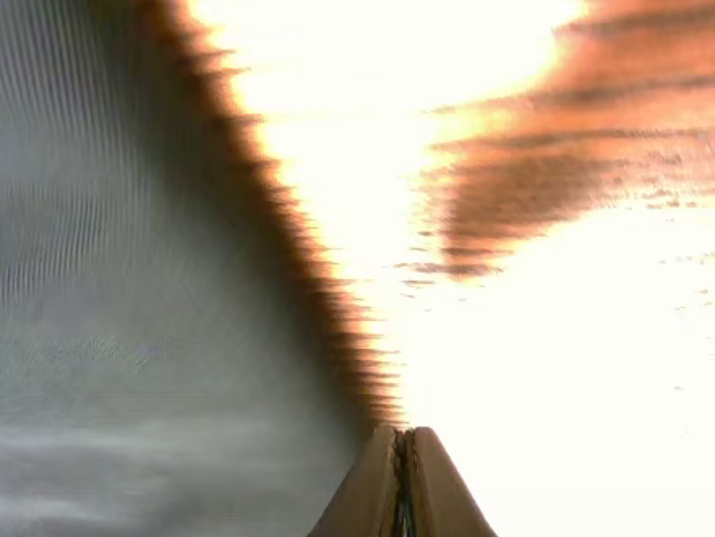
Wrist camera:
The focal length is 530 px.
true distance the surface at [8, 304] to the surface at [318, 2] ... 11.2 centimetres.
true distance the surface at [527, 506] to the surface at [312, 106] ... 11.8 centimetres.
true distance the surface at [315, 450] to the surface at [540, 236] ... 9.1 centimetres.
